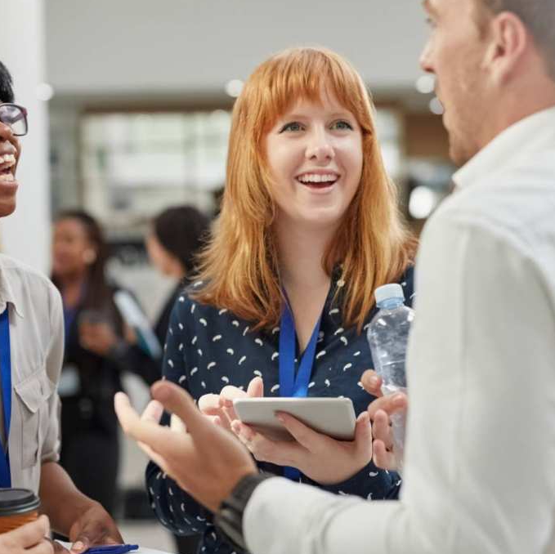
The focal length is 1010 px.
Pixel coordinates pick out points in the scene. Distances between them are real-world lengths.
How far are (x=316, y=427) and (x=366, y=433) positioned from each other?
0.29 ft

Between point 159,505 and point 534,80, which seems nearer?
point 534,80

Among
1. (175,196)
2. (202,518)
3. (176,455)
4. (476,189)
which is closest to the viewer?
(476,189)

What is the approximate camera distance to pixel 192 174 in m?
8.77

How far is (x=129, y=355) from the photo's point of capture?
4.93m

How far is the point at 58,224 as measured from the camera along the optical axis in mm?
5437

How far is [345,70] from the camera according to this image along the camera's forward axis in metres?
2.15

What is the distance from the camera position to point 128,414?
142 centimetres

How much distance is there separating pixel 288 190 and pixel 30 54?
2542 mm

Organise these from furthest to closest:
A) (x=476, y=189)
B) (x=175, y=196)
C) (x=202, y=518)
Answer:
(x=175, y=196)
(x=202, y=518)
(x=476, y=189)

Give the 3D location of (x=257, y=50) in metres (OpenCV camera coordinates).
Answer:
(-0.15, -1.75, 7.81)

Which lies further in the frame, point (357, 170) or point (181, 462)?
point (357, 170)

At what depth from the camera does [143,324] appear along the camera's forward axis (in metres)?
4.96

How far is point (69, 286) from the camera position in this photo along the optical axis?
5372 mm

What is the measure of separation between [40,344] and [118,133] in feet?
23.0

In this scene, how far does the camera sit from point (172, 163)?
346 inches

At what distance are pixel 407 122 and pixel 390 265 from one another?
948 cm

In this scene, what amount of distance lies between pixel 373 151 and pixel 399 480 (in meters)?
0.71

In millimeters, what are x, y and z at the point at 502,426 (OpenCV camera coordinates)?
(217, 144, 979)

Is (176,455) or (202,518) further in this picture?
(202,518)

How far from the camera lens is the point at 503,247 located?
100cm

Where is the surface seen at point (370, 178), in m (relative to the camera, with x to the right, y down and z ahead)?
(0.20, -0.21, 2.19)

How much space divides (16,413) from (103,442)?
3.11 meters
